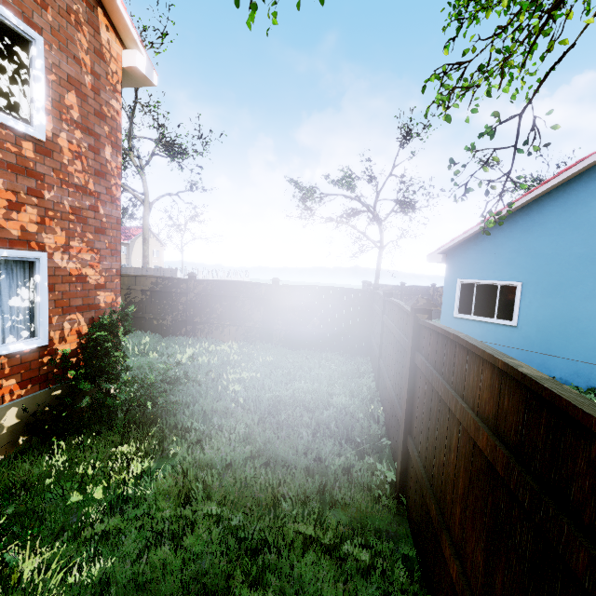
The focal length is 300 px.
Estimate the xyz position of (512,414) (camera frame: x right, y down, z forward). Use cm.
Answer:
(108, 59, 150)

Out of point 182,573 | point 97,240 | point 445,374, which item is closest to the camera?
point 445,374

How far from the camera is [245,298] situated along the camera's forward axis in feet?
34.6

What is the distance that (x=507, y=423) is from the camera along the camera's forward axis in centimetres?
155

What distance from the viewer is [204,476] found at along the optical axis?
3.91 m

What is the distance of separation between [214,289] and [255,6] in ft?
27.3

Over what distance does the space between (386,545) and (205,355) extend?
7024mm

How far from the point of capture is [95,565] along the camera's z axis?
8.35 feet

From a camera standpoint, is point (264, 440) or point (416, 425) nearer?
point (416, 425)

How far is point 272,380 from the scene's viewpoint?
299 inches

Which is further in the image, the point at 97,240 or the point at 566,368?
the point at 566,368

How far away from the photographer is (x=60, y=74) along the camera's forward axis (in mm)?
4520

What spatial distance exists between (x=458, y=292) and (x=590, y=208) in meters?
4.18

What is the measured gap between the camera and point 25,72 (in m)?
4.17

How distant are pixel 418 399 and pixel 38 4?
7246mm

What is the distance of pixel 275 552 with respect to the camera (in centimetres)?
288

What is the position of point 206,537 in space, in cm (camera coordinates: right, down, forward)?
(-90, 235, 292)

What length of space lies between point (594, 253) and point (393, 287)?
32.0ft

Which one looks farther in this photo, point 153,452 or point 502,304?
point 502,304

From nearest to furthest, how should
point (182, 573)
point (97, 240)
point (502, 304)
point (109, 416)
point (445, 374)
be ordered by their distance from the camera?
point (445, 374)
point (182, 573)
point (109, 416)
point (97, 240)
point (502, 304)

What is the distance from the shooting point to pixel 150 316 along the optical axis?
11180 mm

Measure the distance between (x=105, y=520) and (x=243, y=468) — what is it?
1582 millimetres

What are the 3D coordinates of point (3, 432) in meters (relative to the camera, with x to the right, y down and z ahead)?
(-4.03, 1.84, 4.08)
